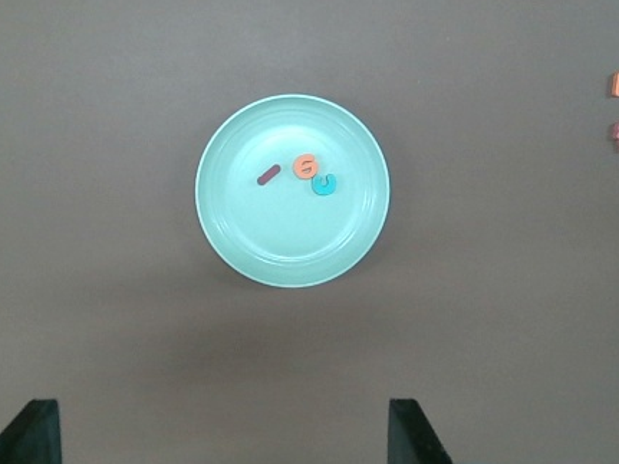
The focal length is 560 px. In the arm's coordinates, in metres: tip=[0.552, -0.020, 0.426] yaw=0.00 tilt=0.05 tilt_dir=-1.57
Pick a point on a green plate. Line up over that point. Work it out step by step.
Green plate: pixel (287, 230)
Where the gripper would land: (251, 203)
Error right in the image: about 0.038 m
Error up in the image: about -0.030 m
Image right, in the arm's axes = (cos(yaw), sin(yaw)) = (cos(0.00), sin(0.00)) = (1.000, 0.000)
Image up, in the arm's axes = (-sin(yaw), cos(yaw)) = (0.000, 1.000)
Move = error right * image right + error up * image up = 0.038 * (1.000, 0.000) + (-0.030) * (0.000, 1.000) = (0.038, -0.030) m
Goal = tip + move = (0.552, -0.020) + (0.038, -0.030) = (0.590, -0.050) m
Length of the move = sqrt(0.038^2 + (-0.030)^2) = 0.048 m
Lined up before the move (within 0.02 m)? 0.048 >= 0.02, so no
